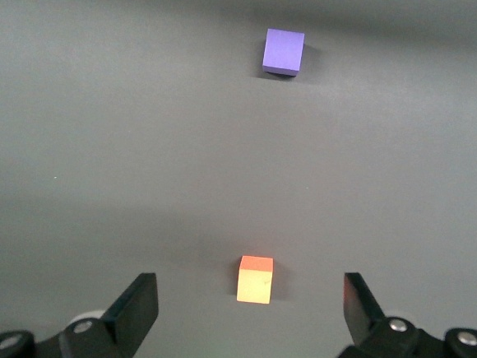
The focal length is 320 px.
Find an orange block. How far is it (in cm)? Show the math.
Pixel: (255, 281)
Edges: (253, 302), (257, 256)
Apparent size = sqrt((257 - 253)^2 + (302 - 256)^2) = 46 px
True size: about 8.4 cm
Distance from the camera = focal length * true size / apparent size = 320 * 8.4 / 46 = 58.4 cm
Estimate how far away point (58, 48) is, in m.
0.587
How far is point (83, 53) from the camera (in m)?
0.587
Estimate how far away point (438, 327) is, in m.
0.645
